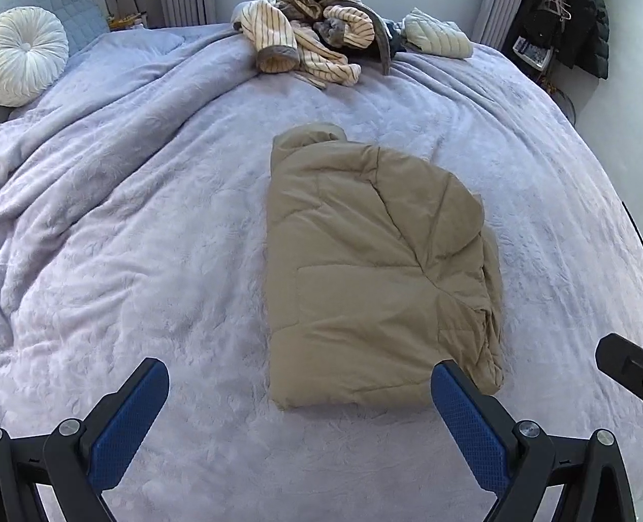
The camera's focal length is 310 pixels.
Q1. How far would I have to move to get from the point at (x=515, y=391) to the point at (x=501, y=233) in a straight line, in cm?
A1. Approx. 28.6 cm

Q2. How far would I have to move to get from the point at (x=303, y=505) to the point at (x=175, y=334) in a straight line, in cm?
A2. Approx. 27.2 cm

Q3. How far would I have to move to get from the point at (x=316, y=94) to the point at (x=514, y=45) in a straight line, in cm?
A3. Approx. 183.6 cm

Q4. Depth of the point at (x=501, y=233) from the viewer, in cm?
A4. Approx. 51.8 cm

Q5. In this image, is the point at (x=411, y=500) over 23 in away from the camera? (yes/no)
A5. No

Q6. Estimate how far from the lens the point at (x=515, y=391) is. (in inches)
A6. Approx. 14.4 in

